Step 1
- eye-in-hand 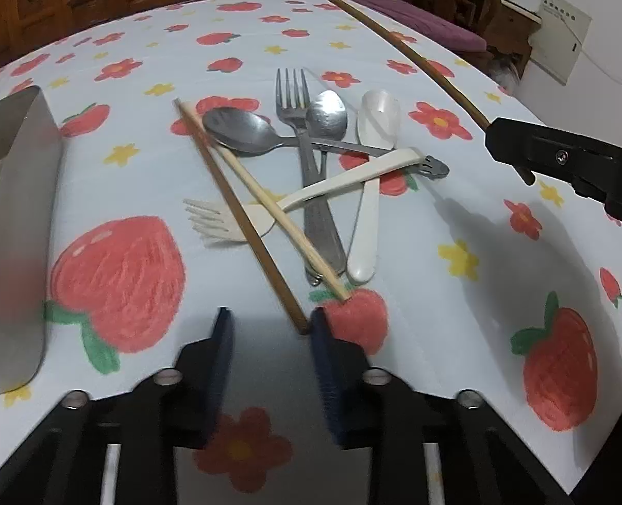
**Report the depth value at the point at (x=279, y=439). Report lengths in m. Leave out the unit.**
0.106

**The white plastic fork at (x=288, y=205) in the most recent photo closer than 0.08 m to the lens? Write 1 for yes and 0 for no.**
0

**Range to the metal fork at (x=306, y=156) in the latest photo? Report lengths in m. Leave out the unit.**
0.186

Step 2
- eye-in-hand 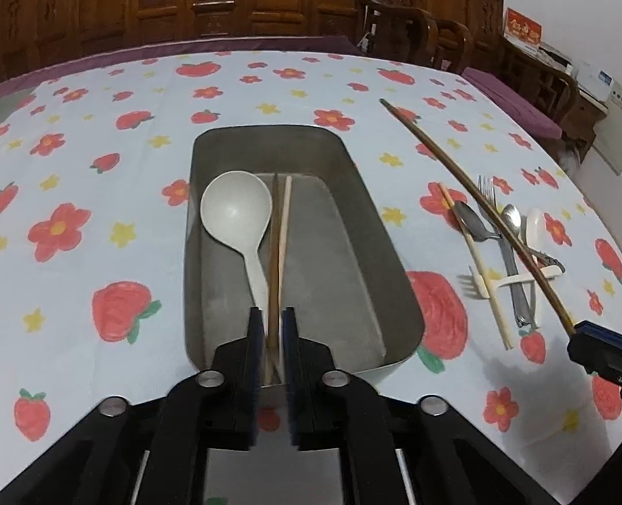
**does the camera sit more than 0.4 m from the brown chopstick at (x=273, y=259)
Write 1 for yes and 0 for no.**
0

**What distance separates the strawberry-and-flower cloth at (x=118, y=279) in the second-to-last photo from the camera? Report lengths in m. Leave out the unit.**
0.132

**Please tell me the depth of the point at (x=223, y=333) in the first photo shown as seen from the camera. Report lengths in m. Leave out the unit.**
0.103

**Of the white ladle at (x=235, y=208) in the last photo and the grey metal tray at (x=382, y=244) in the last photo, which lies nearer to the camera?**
grey metal tray

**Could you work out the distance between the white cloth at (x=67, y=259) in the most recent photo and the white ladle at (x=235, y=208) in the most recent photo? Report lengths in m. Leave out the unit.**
0.149

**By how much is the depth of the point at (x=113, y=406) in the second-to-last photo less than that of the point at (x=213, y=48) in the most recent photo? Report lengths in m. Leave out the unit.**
0.791

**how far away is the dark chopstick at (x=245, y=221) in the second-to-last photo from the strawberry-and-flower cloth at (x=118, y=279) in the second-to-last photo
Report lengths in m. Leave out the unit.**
0.071

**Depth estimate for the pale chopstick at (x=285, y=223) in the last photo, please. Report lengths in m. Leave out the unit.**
0.251

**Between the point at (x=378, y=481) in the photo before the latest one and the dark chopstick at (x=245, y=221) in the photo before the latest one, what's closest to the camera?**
point at (x=378, y=481) in the photo before the latest one

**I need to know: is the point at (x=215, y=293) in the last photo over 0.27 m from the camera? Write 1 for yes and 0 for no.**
0

